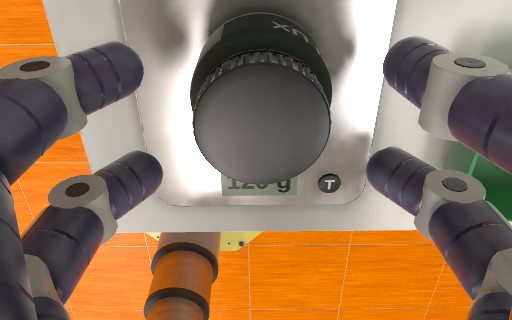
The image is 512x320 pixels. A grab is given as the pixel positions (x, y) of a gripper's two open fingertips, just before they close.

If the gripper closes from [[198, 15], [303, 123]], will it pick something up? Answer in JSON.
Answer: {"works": false, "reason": "finger_hits_object"}

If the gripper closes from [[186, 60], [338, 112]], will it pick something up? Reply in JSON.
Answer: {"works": true}

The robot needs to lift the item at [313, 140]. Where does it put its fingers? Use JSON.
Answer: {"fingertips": [[182, 99], [343, 92]]}

